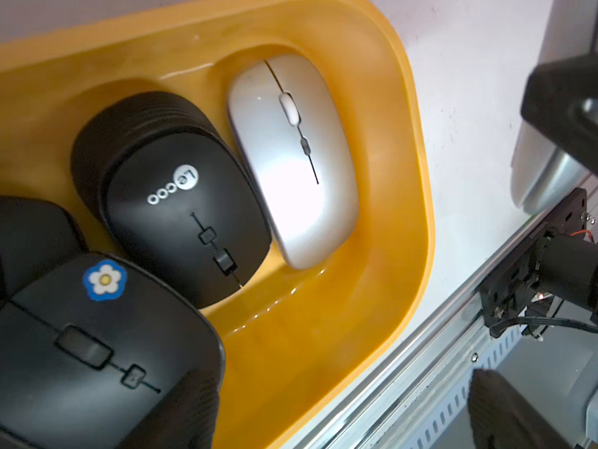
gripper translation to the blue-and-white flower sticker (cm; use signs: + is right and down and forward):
(-8, -1, 4)
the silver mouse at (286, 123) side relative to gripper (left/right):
left
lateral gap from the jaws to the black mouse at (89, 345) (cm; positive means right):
-8
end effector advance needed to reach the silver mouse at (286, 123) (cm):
11
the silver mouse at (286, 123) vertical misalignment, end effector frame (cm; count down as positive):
-3
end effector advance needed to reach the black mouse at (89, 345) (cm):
2
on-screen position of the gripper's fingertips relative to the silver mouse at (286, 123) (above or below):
below
